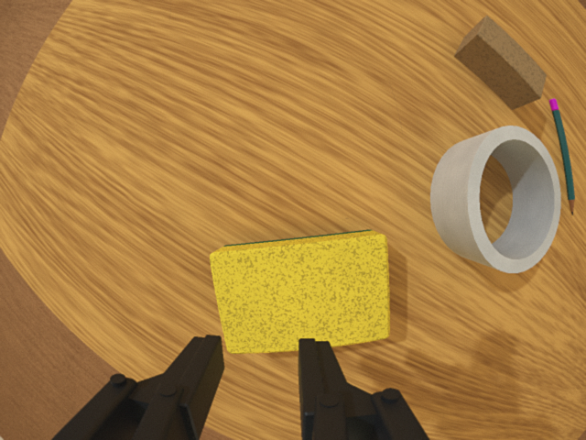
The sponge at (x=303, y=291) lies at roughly 6.0 inches from the camera.
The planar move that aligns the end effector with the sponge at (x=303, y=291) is 0.7 inches right and 0.0 inches up.
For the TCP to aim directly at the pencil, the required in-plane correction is 10.8 inches right and 4.1 inches up.
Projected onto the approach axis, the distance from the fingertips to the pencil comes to 3.2 inches.
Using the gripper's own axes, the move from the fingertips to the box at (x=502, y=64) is 6.6 inches right, 6.2 inches up and 2.4 inches forward.
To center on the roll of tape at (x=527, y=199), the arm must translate right.
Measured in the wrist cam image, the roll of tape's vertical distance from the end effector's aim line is 2.2 inches up.
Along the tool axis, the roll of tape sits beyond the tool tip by 2.8 inches.
